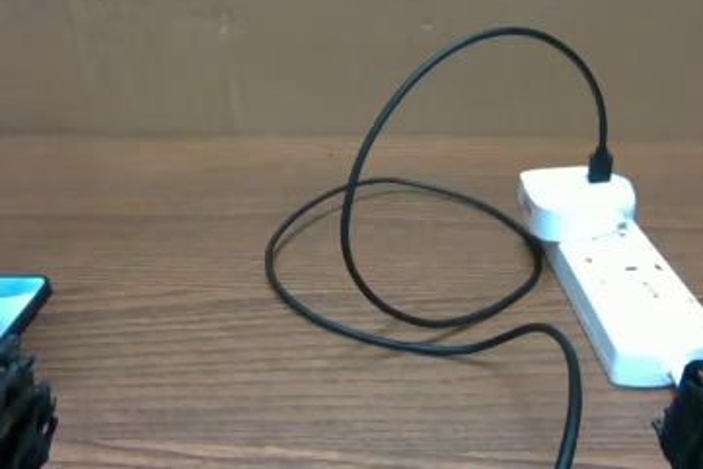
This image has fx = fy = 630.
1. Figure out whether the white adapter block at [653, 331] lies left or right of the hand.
right
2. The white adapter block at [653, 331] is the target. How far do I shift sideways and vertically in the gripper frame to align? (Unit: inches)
right: 5.8 inches, down: 5.8 inches
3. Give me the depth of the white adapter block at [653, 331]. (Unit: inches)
13.0 inches
